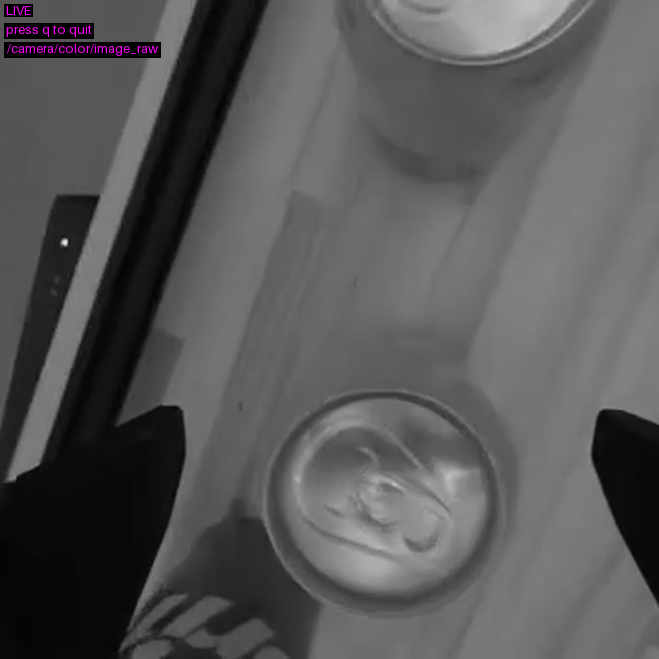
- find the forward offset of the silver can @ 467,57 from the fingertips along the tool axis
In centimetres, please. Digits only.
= 4.7
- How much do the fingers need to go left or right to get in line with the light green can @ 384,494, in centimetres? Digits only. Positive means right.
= -0.1
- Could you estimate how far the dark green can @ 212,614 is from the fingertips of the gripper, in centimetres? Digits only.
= 10.5
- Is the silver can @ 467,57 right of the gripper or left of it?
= right
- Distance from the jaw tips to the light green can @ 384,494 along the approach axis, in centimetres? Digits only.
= 1.1
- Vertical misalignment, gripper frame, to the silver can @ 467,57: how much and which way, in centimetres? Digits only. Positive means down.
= -6.8
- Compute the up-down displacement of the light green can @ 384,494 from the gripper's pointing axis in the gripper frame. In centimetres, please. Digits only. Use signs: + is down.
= +2.0
